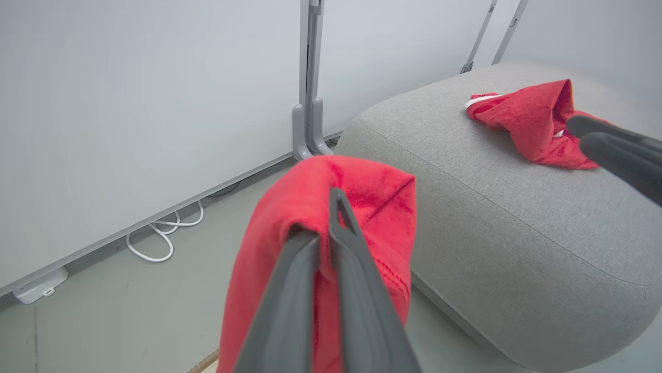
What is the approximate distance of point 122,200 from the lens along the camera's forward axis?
543 millimetres

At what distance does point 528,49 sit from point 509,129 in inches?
45.00

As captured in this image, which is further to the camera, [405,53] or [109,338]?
[405,53]

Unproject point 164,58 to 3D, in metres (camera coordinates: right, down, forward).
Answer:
(-0.311, -0.226, 0.460)

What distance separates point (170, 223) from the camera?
67.1cm

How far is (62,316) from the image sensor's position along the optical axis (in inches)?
19.42

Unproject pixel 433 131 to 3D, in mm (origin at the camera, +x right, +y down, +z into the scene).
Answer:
(189, -88, 465)

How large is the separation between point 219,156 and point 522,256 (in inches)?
26.15

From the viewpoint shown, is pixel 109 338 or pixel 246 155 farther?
pixel 246 155

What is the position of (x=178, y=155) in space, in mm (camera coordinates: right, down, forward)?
(-355, -55, 581)

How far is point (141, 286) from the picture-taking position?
561 mm

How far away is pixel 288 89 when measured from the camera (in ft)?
2.308

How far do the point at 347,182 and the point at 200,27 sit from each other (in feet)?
1.758

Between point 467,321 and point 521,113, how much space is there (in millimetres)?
371

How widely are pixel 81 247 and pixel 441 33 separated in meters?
1.394

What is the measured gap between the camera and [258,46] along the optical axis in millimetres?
575

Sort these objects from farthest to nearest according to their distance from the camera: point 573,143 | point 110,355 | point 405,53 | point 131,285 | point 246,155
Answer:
point 405,53
point 246,155
point 131,285
point 110,355
point 573,143

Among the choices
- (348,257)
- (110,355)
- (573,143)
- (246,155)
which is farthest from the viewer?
(246,155)

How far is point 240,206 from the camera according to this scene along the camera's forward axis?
76.2 cm

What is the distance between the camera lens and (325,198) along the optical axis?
89 mm

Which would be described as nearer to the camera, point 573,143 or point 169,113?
point 573,143

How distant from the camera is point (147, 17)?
410 millimetres

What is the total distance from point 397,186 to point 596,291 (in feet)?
1.210
